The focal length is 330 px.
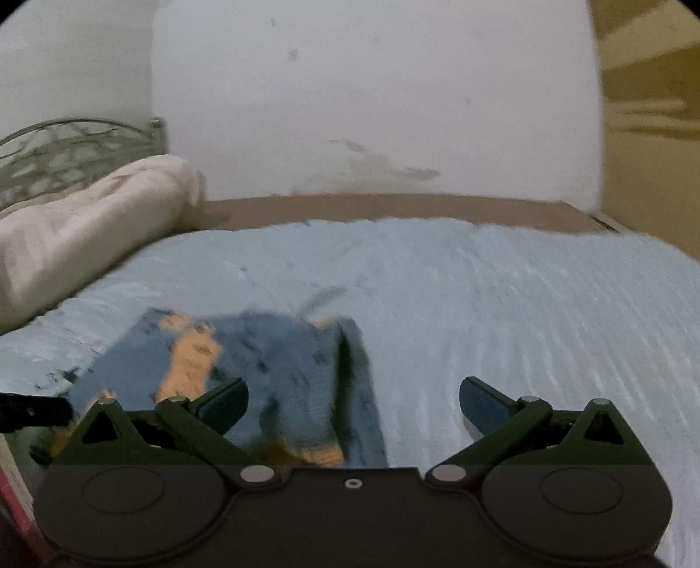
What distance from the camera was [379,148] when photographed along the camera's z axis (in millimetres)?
1268

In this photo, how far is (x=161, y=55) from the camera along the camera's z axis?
125.8cm

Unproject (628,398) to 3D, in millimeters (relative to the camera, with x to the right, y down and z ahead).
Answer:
(190, 68, 159)

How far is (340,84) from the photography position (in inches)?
46.26

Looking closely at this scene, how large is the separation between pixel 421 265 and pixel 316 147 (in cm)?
117.1

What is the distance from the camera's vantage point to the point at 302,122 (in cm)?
130.0

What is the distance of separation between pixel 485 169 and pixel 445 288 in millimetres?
1076

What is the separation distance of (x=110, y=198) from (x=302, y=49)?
1.10 meters

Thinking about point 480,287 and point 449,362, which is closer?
point 449,362

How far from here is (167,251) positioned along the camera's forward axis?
598mm

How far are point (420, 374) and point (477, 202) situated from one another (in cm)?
102.5

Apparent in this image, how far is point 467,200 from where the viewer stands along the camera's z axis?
1113 mm

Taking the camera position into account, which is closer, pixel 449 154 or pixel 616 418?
pixel 616 418

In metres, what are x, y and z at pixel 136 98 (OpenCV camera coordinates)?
(-1.224, -1.136, 1.266)

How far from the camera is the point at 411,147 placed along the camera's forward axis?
1229mm

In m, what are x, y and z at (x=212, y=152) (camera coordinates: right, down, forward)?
(-0.748, -0.783, 1.487)

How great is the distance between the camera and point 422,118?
115.8cm

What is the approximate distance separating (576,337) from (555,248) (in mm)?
247

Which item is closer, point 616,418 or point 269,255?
point 616,418

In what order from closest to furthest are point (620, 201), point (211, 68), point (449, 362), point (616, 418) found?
1. point (616, 418)
2. point (449, 362)
3. point (620, 201)
4. point (211, 68)

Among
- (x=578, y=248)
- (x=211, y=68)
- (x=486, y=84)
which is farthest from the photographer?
(x=211, y=68)

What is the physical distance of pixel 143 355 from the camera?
205 millimetres

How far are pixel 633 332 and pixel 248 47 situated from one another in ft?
5.75
